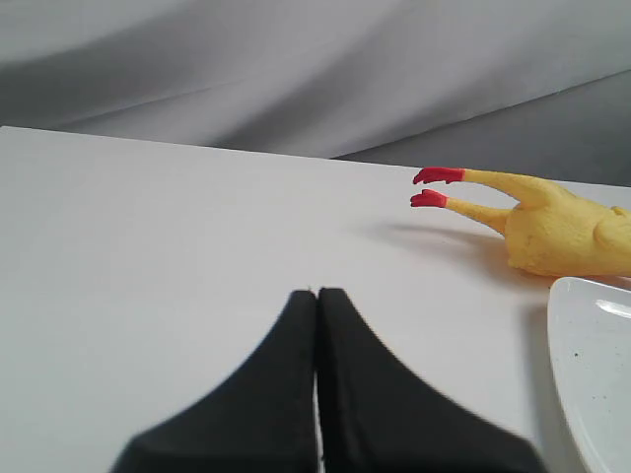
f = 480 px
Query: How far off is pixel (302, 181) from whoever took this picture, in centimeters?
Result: 61.5 centimeters
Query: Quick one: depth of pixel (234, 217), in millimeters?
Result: 528 millimeters
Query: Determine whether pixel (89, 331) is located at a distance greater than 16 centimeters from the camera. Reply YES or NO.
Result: YES
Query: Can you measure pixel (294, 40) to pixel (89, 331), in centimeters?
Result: 59.5 centimeters
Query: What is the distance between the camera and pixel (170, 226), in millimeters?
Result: 505 millimeters
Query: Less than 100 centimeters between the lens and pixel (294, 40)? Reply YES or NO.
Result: YES
